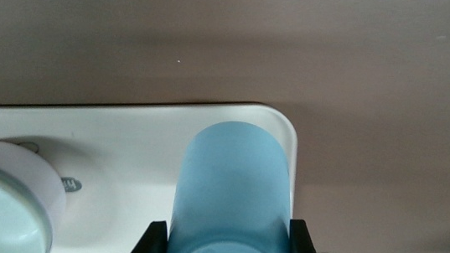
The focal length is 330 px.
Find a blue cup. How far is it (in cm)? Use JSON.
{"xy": [228, 242], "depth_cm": 12.7}
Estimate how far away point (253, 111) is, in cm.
26.7
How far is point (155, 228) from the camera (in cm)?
14.8
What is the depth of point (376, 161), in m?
0.294
